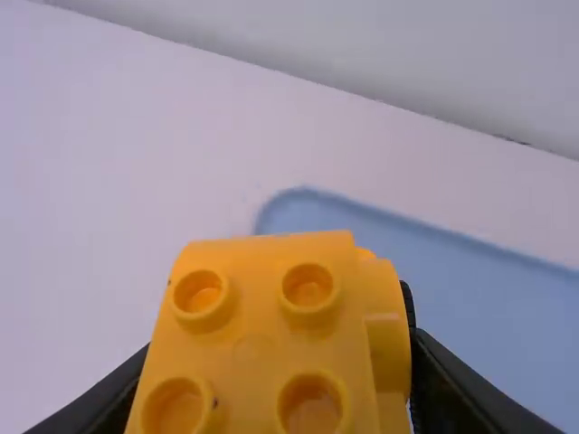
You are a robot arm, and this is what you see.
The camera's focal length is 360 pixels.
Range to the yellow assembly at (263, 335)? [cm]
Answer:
Roughly 6.7 centimeters.
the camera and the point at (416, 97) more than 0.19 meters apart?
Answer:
Yes.
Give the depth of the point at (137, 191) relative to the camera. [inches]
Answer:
Roughly 9.6 inches.
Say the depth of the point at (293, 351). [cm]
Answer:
Roughly 6.5 centimeters.
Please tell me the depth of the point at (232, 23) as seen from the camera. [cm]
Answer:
Roughly 33.7 centimeters.
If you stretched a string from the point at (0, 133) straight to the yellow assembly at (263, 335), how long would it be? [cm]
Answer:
Roughly 28.6 centimeters.
